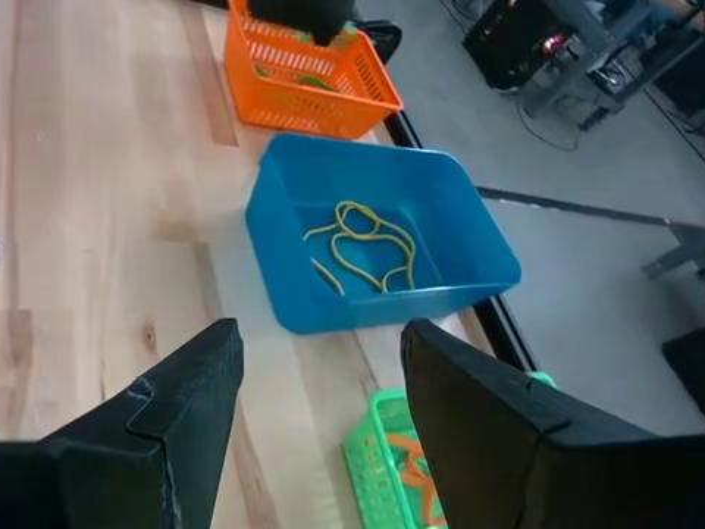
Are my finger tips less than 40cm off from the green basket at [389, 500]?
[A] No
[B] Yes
B
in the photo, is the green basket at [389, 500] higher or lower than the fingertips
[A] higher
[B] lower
B
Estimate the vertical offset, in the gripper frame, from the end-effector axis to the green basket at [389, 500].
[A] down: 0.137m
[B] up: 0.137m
A
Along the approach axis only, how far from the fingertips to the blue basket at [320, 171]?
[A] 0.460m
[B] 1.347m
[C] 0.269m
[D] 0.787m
C
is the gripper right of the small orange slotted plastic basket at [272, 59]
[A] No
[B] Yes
B
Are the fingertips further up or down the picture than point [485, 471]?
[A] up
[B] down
A
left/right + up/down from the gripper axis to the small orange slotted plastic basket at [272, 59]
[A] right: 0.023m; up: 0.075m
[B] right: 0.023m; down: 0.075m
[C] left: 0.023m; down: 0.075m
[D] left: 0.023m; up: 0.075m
D
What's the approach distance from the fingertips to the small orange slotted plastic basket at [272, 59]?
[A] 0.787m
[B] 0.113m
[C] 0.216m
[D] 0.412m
D
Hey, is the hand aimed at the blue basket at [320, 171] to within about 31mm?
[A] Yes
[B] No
A
